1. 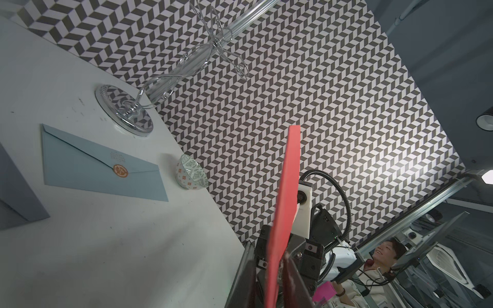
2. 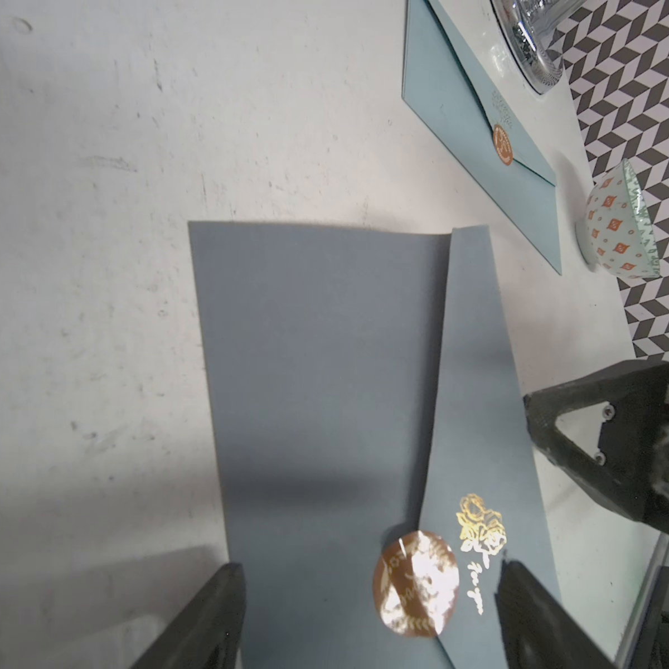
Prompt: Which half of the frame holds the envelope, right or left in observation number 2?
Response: Right

